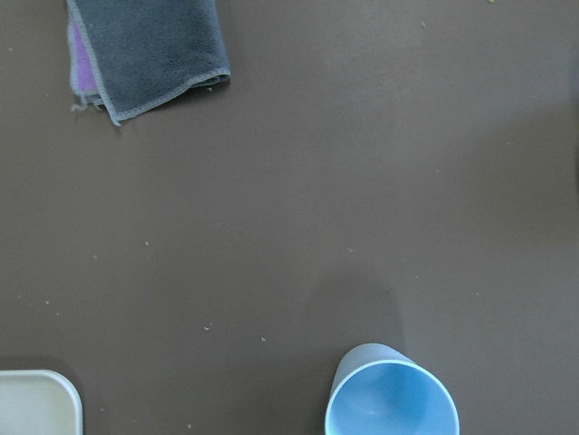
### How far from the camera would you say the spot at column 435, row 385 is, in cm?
24.5 centimeters

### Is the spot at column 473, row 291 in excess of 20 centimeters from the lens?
Yes

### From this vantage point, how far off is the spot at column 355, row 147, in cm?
33.4 centimeters

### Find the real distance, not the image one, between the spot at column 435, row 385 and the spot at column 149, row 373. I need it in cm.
21.8 centimeters

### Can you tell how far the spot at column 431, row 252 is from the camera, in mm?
325 millimeters

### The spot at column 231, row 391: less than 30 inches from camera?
Yes

